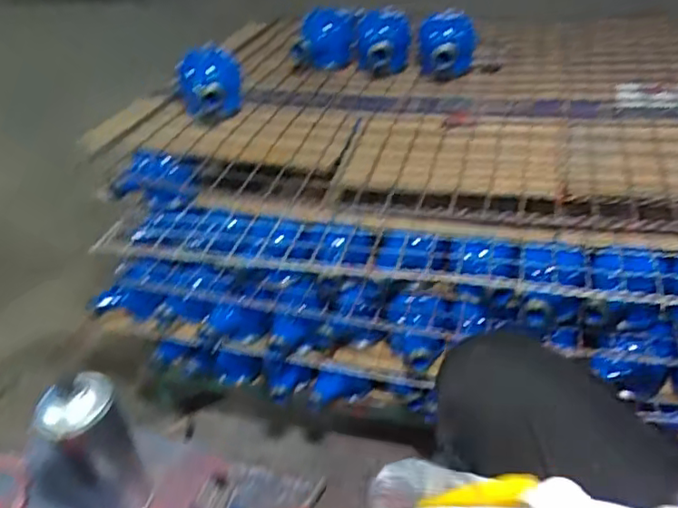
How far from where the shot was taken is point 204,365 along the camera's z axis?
0.896 meters

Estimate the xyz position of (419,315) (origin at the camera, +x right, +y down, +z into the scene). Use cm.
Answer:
(10.5, 7.9, 75.9)

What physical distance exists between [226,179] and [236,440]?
1.687 feet

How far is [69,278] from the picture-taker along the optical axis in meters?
1.842

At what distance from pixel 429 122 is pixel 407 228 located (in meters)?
0.162

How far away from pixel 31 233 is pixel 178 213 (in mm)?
1251

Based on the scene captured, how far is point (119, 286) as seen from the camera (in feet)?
2.942

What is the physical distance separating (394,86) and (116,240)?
0.482 m

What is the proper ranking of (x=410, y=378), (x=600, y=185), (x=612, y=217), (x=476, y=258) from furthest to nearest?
(x=410, y=378) > (x=476, y=258) > (x=600, y=185) > (x=612, y=217)

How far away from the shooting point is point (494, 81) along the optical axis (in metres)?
0.923

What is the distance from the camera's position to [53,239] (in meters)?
1.817

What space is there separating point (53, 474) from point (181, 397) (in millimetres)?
467

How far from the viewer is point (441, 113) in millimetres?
846

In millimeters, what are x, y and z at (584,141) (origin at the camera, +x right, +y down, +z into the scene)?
(305, -139, 722)

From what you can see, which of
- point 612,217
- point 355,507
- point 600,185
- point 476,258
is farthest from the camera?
point 355,507

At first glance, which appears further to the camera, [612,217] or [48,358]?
[48,358]

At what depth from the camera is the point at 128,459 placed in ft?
1.943

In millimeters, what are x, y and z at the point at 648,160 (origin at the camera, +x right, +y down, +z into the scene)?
(353, -107, 663)

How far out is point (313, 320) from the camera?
0.799m

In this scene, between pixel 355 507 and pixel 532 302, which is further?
pixel 355 507

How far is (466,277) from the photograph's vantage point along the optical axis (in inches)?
26.53

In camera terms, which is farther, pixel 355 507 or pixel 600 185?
pixel 355 507

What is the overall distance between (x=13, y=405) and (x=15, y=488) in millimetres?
713
